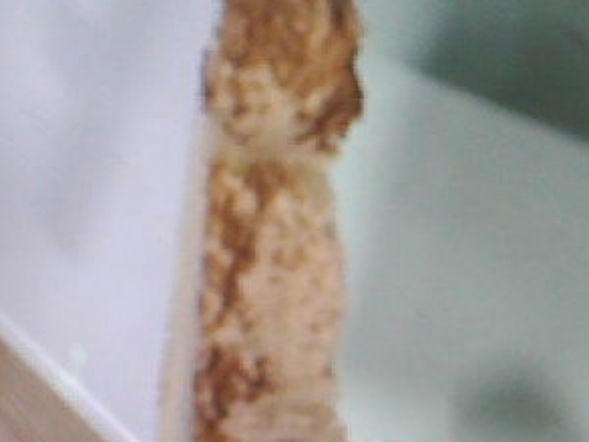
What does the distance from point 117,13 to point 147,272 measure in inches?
4.22

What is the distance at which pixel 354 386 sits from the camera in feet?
0.954

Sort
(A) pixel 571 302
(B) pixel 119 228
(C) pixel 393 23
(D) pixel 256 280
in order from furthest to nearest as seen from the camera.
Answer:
(B) pixel 119 228 > (C) pixel 393 23 > (A) pixel 571 302 > (D) pixel 256 280

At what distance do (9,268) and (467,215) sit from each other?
23.1 centimetres

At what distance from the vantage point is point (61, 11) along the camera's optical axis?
421mm

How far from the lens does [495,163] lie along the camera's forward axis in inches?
10.59

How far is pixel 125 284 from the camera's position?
0.373 metres

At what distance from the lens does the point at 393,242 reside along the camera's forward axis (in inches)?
11.36

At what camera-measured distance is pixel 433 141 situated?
283 millimetres

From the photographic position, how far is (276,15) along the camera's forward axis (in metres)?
0.093

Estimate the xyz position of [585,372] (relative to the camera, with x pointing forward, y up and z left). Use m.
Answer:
(0.246, -0.037, -0.071)

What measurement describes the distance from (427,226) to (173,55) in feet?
0.451

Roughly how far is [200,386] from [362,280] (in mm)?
202

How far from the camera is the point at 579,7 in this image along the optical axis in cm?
24.7

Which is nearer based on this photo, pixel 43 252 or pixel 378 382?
pixel 378 382

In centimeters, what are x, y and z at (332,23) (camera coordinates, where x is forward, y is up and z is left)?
(9.4, 1.9, -0.4)

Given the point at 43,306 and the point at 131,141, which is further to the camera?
the point at 43,306

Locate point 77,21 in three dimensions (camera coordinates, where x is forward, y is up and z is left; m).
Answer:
(0.413, 0.084, 0.091)

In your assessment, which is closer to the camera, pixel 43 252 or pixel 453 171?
pixel 453 171

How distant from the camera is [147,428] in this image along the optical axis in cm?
35.5

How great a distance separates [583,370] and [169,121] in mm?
184

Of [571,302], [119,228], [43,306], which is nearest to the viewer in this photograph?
[571,302]

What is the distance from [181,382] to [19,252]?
0.383 ft
